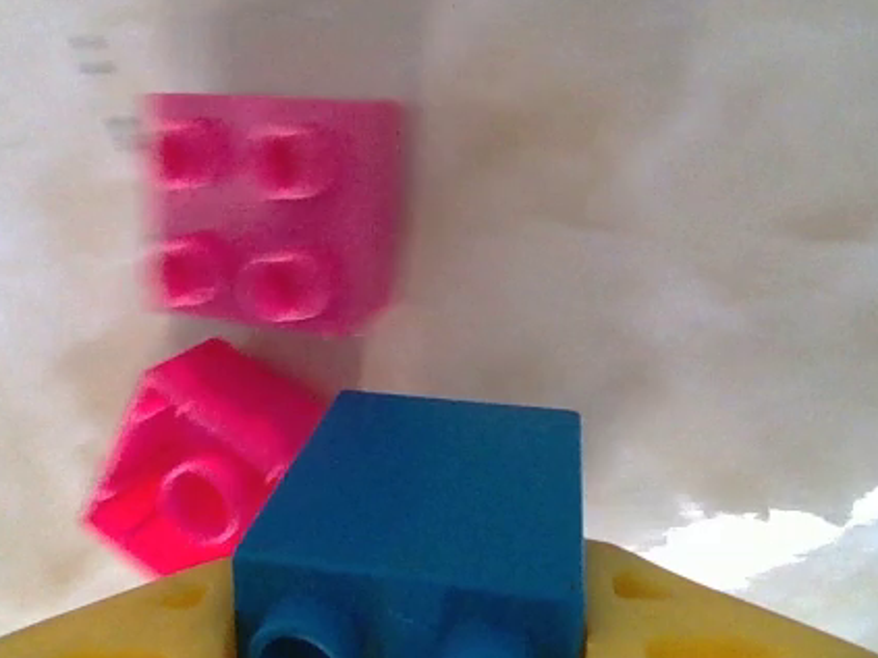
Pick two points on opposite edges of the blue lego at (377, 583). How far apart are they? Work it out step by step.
Real span ≈ 3.1 cm
Endpoints: (235, 583), (582, 583)
Span in pixels = 582 - 235 = 347 px
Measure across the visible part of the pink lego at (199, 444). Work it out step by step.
Real span ≈ 3.6 cm
Endpoints: (129, 553), (255, 360)
Span in pixels = √((255 - 129)² + (553 - 360)²) = 230 px
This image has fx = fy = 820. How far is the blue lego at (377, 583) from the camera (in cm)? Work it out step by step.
Depth = focal length · real span / span in pixels = 820 · 3.1 / 347 = 7.3 cm
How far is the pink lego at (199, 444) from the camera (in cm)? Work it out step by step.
Depth = focal length · real span / span in pixels = 820 · 3.6 / 230 = 12.8 cm
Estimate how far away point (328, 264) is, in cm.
10.6
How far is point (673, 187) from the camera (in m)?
0.110
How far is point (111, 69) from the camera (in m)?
0.135
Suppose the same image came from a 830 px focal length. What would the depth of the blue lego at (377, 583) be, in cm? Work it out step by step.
Depth = focal length · real span / span in pixels = 830 · 3.1 / 347 = 7.4 cm
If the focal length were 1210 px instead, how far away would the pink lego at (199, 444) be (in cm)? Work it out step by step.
Depth = focal length · real span / span in pixels = 1210 · 3.6 / 230 = 18.9 cm
